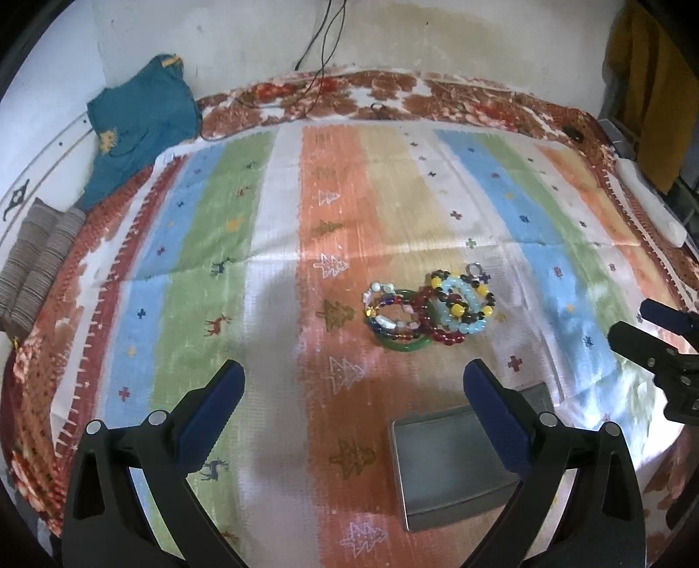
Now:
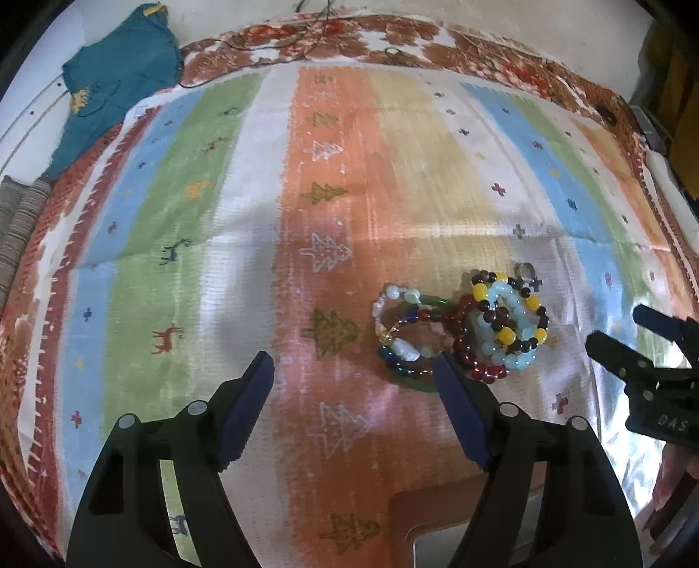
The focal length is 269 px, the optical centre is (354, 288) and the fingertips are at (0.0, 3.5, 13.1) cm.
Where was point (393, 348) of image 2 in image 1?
[376, 320]
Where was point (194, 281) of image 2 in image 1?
[239, 285]
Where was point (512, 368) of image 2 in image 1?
[465, 333]
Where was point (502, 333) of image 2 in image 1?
[453, 308]
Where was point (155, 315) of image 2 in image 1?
[207, 310]
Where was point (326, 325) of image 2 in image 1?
[332, 309]
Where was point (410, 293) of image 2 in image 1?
[387, 286]
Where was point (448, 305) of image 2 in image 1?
[415, 293]
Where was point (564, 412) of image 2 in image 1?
[521, 370]
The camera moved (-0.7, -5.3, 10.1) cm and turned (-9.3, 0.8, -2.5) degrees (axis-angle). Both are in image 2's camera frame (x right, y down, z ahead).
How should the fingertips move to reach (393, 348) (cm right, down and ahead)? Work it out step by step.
Same point in image 1: (376, 320)
Lens distortion: small
Without the rotation = (376, 320) rotated by (9.3, -0.8, 2.5) degrees = (372, 277)
Parallax in y = 277 − 348 = -71 px
Pixels from centre = 277 − 288 = -11 px
Depth = (focal length × move down − pixels from centre × move ahead) ÷ parallax = (269 × (-5.3) − (-11) × 10.1) ÷ (-71) = (-1425.7 − (-111.1)) ÷ (-71) = -1314.6 ÷ (-71) = 18.5 cm
Right of the camera = (x − centre x) × depth ÷ focal length = (393 − 354) × 18.5 ÷ 269 = 2.7 cm
Down from the camera = (y − centre y) × depth ÷ focal length = (348 − 288) × 18.5 ÷ 269 = 4.1 cm
Offset = (right, down, depth) − fingertips = (2.7, 4.1, 18.5) − (0.0, 3.5, 13.1) = (2.7, 0.6, 5.4) cm
Would closing now pinch that exact spot? no
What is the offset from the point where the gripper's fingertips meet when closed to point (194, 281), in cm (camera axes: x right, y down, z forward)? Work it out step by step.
Same point in image 1: (239, 285)
Lens distortion: large, but it has little effect on this depth
Without the rotation = (239, 285) rotated by (9.3, -0.8, 2.5) degrees = (234, 235)
Parallax in y = 235 − 281 = -46 px
Pixels from centre = 235 − 288 = -53 px
Depth = (focal length × move down − pixels from centre × move ahead) ÷ parallax = (269 × (-5.3) − (-53) × 10.1) ÷ (-46) = (-1425.7 − (-535.3)) ÷ (-46) = -890.4 ÷ (-46) = 19.4 cm
Right of the camera ≈ -13.2 cm
Down from the camera ≈ -0.6 cm
Offset = (right, down, depth) − fingertips = (-13.2, -0.6, 19.4) − (0.0, 3.5, 13.1) = (-13.2, -4.1, 6.3) cm
Would closing now pinch that exact spot? no
